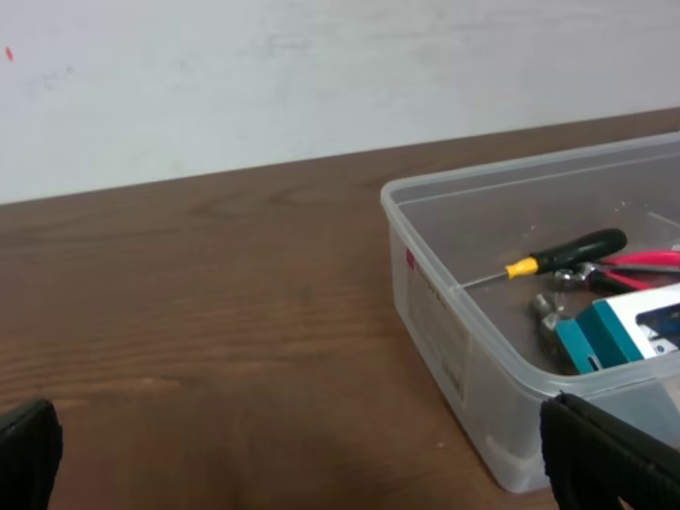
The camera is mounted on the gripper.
So which is further, point (676, 340) or point (276, 255)?
Point (276, 255)
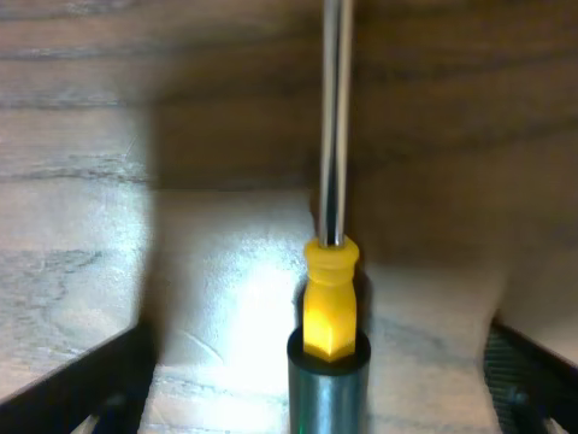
So which is further, point (16, 358) or point (82, 415)?
Point (16, 358)
